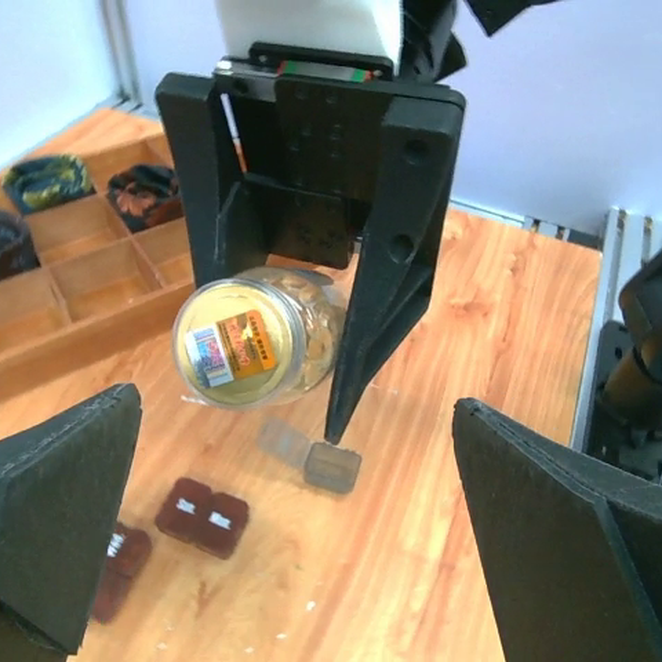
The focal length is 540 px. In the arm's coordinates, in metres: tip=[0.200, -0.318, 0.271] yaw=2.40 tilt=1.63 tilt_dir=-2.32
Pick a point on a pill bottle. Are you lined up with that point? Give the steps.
Pill bottle: pixel (255, 334)
Spot straight below the gripper: (290, 647)
Gap right in the image ≈ -0.011 m
Gap up in the image ≈ 0.021 m
Image right, in the arm's axes = (cos(yaw), sin(yaw)) = (cos(2.40), sin(2.40)) = (-0.737, 0.675)
Image up, in the arm's axes = (-sin(yaw), cos(yaw)) = (-0.675, -0.737)
Move = gap right × image right + gap up × image up = -0.011 × (-0.737, 0.675) + 0.021 × (-0.675, -0.737) = (-0.006, -0.023) m
Goal = tip + move = (0.200, -0.318) + (-0.006, -0.023) = (0.194, -0.341) m
Length of the move = √((-0.006)² + (-0.023)²) = 0.024 m
Lined up (within 0.02 m)? 0.024 ≥ 0.02, so no
